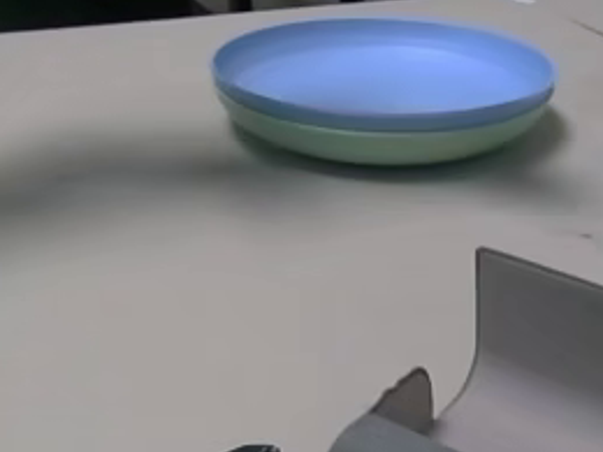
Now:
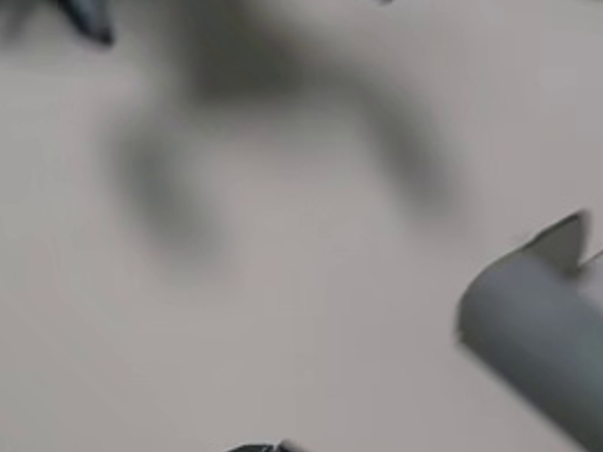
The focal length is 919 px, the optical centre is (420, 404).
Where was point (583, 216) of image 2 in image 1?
[423, 372]
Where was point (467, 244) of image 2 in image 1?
[317, 423]
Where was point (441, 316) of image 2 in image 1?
out of view
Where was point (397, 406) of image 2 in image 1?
out of view
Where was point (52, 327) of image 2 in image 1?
out of view
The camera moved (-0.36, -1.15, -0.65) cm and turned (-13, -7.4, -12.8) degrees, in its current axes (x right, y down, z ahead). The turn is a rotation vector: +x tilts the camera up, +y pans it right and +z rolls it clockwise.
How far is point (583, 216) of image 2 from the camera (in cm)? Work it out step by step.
Match in image 1: (423, 372)
Lens distortion: small
With the camera's turn undone = (423, 372) rotated by (13, 7.4, 12.8) degrees = (575, 173)
Parallax in y = 173 - 216 = -43 px
Pixels from centre = 173 - 404 = -231 px
Depth = (focal length · move down - pixels from centre · move ahead) / parallax = (919 · (-1.15) - (-231) · (-0.65)) / (-43) = (-1056.85 - 150.15) / (-43) = -1207 / (-43) = 28.1 cm
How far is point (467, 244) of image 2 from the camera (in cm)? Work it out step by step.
Match in image 1: (317, 423)
Lens distortion: small
With the camera's turn undone = (317, 423) rotated by (13, 7.4, 12.8) degrees = (457, 203)
Parallax in y = 203 - 244 = -41 px
Pixels from centre = 203 - 404 = -201 px
Depth = (focal length · move down - pixels from centre · move ahead) / parallax = (919 · (-1.15) - (-201) · (-0.65)) / (-41) = (-1056.85 - 130.65) / (-41) = -1187.5 / (-41) = 29.0 cm
